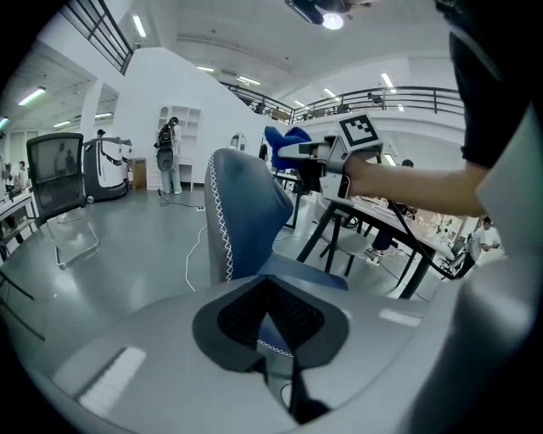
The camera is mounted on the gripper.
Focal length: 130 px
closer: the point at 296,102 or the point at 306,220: the point at 306,220
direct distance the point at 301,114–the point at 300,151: 6.0 m
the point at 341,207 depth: 0.6 m
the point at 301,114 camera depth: 4.4 m
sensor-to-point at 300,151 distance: 0.2 m
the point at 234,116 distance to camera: 2.6 m
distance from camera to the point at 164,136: 1.5 m
